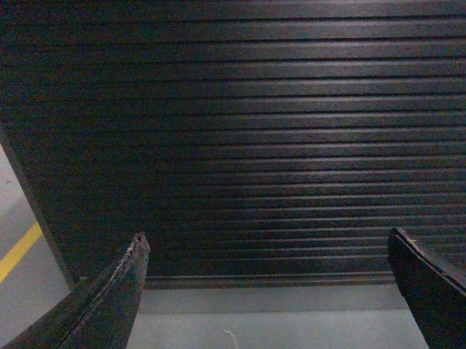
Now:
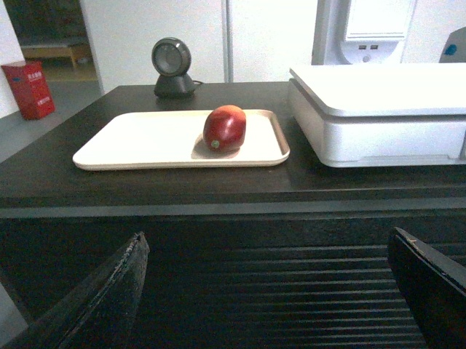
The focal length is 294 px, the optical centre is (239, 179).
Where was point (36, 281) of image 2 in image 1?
[55, 187]
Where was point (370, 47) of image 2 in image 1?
out of view
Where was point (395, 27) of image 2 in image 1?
out of view
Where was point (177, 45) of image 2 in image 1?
out of view
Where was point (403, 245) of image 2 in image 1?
on the gripper
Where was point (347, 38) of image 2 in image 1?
out of view
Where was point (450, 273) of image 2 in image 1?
on the gripper
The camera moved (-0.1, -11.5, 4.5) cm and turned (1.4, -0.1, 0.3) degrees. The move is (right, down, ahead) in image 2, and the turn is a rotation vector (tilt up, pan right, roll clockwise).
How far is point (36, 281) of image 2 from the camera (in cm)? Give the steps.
Same point in image 1: (55, 187)
Lens distortion: small
Without the rotation = (55, 187) rotated by (-1.4, 0.1, -0.3) degrees = (56, 195)
Shift in y = 195 - 281 = -86 px
Pixels from centre = 195 - 179 = 16 px
Depth = (focal length · move down - pixels from centre · move ahead) / shift = (294 · (-11.5) - 16 · 4.5) / (-86) = (-3381 - 72) / (-86) = -3453 / (-86) = 40.2 cm
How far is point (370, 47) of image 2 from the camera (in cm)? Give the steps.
Same point in image 1: out of view, so can't triangulate
Depth ≈ 60.1 cm
